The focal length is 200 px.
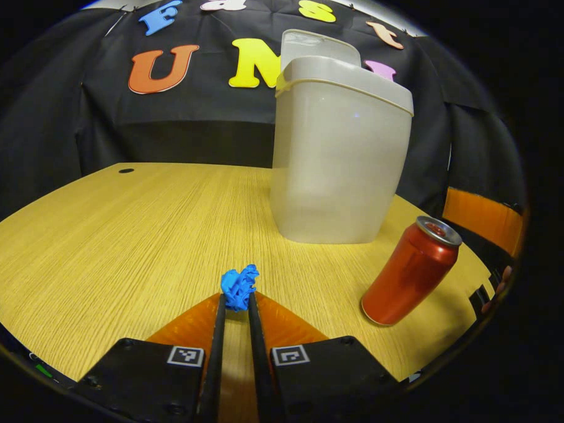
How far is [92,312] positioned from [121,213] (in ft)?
0.71

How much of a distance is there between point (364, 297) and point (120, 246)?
0.959ft

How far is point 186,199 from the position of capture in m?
0.34

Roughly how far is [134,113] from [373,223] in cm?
82.5

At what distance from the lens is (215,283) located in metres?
0.18

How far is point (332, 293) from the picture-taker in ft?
0.63

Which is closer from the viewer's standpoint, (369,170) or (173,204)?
(369,170)

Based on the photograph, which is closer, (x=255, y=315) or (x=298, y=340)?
(x=298, y=340)

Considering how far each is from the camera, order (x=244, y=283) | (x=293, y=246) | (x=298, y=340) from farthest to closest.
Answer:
(x=293, y=246)
(x=244, y=283)
(x=298, y=340)

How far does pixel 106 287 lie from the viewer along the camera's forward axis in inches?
4.80

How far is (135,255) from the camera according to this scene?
0.18 metres

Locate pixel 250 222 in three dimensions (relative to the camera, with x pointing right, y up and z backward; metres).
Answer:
(-0.049, -0.020, -0.304)

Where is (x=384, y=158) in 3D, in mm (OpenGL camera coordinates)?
(143, 79, -234)

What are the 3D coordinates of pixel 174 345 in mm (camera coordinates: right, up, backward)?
(-43, -69, -59)

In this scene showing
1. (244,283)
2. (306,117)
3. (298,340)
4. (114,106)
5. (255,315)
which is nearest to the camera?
(298,340)

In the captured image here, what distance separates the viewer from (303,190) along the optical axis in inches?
9.68

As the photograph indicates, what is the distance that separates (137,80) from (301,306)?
917 mm

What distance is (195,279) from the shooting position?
174 mm

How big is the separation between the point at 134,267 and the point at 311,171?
0.24 meters

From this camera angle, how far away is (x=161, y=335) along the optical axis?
0.07m

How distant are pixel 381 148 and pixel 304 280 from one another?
8.18 inches

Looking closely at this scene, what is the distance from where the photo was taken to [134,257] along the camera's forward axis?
17.5 centimetres

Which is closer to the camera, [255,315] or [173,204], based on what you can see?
[255,315]
